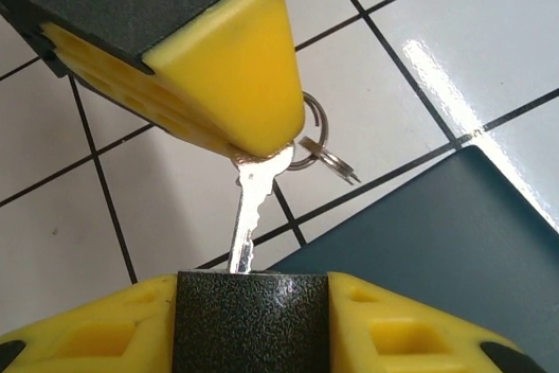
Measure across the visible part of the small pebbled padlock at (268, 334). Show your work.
True size ≈ 3.1 cm
Opposite edges: (174, 334), (328, 334)
Size in the image = 328 − 174 = 154 px
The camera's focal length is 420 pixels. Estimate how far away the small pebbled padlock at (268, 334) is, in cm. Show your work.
Distance from the camera = focal length × true size / size in the image = 420 × 3.1 / 154 = 8.5 cm
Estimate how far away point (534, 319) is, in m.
0.191
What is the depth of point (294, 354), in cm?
8.1
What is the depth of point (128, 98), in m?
0.116
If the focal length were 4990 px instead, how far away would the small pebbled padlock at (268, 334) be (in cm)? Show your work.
Distance from the camera = focal length × true size / size in the image = 4990 × 3.1 / 154 = 100.4 cm
